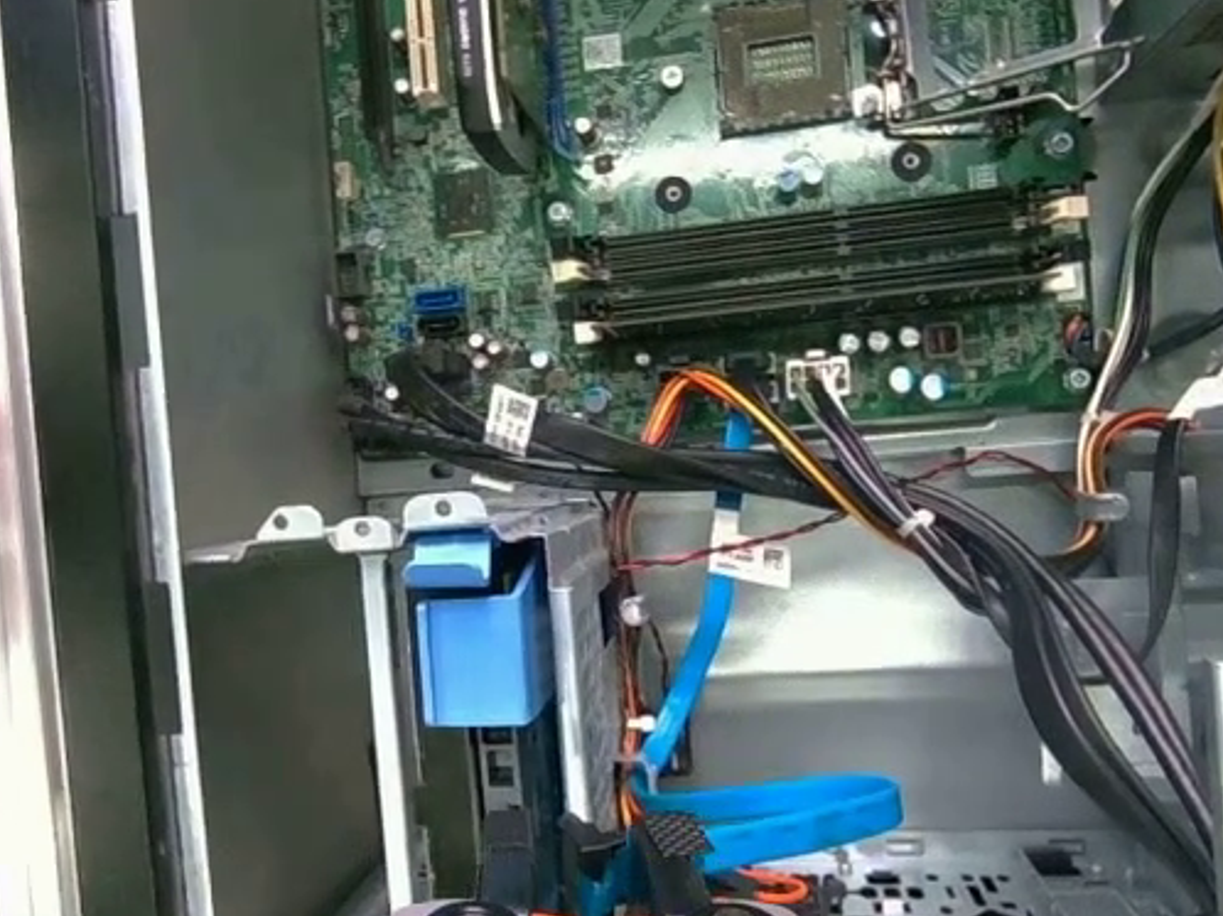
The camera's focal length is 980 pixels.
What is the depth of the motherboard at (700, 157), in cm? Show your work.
Real size: about 24.8 cm
Edge pixels: (335, 157), (1091, 157)
Apparent size = 1091 - 335 = 756 px
Distance from the camera = focal length * real size / apparent size = 980 * 24.8 / 756 = 32.1 cm
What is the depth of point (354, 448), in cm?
34.6
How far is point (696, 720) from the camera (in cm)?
34.5
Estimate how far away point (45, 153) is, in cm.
19.7
